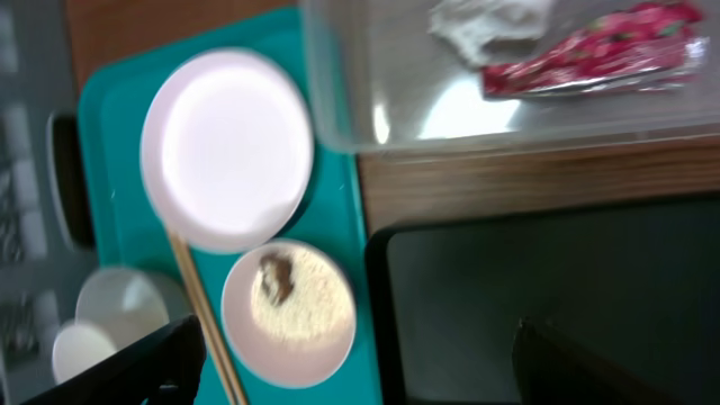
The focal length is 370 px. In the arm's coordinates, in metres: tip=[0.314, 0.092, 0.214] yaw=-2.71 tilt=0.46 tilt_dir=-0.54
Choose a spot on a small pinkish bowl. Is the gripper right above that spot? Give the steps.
Small pinkish bowl: at (294, 369)
Where the gripper would land: (428, 228)
Offset right in the picture ≈ -0.114 m
Offset up in the picture ≈ -0.128 m
Picture right, in the arm's axes = (cos(yaw), sin(yaw)) = (cos(-2.71), sin(-2.71)) = (-0.908, -0.418)
Picture up, in the arm's axes = (-sin(yaw), cos(yaw)) = (0.418, -0.908)
Move = offset right × picture right + offset up × picture up = -0.114 × (-0.908, -0.418) + (-0.128) × (0.418, -0.908) = (0.050, 0.164) m
Target = tip + move = (0.314, 0.092) + (0.050, 0.164) = (0.364, 0.256) m
Distance to move = √(0.050² + 0.164²) = 0.171 m
Lined up (within 0.02 m)? 0.171 ≥ 0.02, so no
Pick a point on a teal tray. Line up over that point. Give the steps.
Teal tray: at (329, 224)
Where the gripper would land: (428, 228)
Offset right in the picture ≈ -0.090 m
Offset up in the picture ≈ 0.001 m
Picture right, in the arm's axes = (cos(yaw), sin(yaw)) = (cos(-2.71), sin(-2.71)) = (-0.908, -0.418)
Picture up, in the arm's axes = (-sin(yaw), cos(yaw)) = (0.418, -0.908)
Move = offset right × picture right + offset up × picture up = -0.090 × (-0.908, -0.418) + 0.001 × (0.418, -0.908) = (0.082, 0.037) m
Target = tip + move = (0.314, 0.092) + (0.082, 0.037) = (0.396, 0.129) m
Distance to move = √(0.082² + 0.037²) = 0.090 m
Lined up to begin with (within 0.02 m)? 0.090 ≥ 0.02, so no
